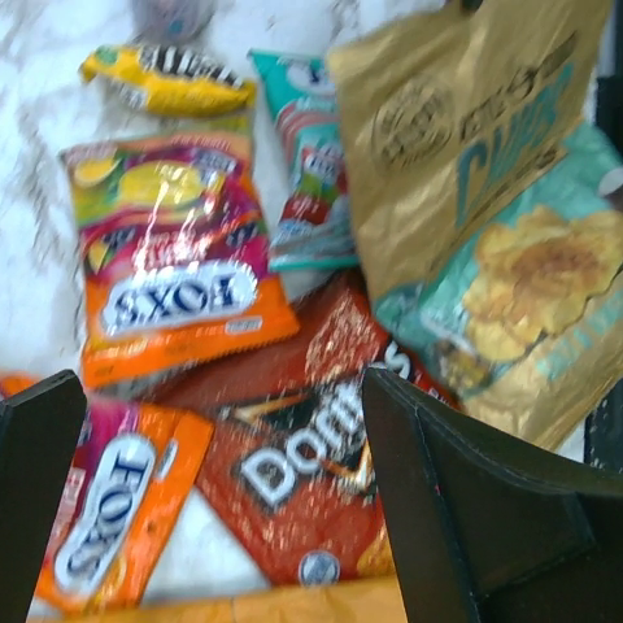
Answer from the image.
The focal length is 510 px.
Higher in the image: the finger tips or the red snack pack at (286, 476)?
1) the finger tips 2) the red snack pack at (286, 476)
1
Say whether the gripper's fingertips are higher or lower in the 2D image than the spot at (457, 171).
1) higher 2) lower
2
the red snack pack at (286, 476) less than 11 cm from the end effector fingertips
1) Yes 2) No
2
